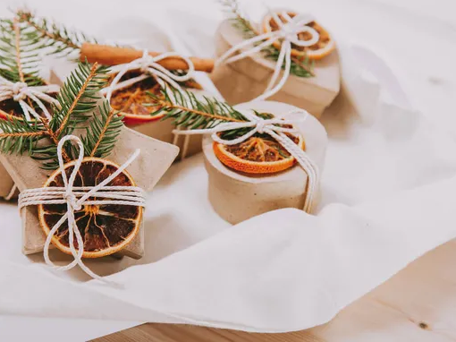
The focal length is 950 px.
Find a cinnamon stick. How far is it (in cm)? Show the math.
Position in the image: (134, 54)
Edges: (80, 50), (213, 66)
Size in pixels = sqrt((213 - 80)^2 + (66 - 50)^2) = 134 px
True size: about 9.1 cm
Distance from the camera = focal length * true size / size in pixels = 950 * 9.1 / 134 = 64.5 cm
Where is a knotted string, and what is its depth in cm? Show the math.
Position in the image: (79, 201)
Edges: (45, 259), (136, 149)
Size in pixels = sqrt((136 - 45)^2 + (259 - 149)^2) = 143 px
True size: about 7.8 cm
Distance from the camera = focal length * true size / size in pixels = 950 * 7.8 / 143 = 51.8 cm
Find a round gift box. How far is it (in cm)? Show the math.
Position in the image: (263, 187)
Edges: (215, 209), (325, 130)
Size in pixels = sqrt((325 - 215)^2 + (209 - 130)^2) = 135 px
True size: about 8.5 cm
Distance from the camera = focal length * true size / size in pixels = 950 * 8.5 / 135 = 59.8 cm
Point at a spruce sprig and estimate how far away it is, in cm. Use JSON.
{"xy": [63, 123], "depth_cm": 54.5}
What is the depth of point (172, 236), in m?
0.608
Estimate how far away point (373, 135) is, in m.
0.706
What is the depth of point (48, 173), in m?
0.546
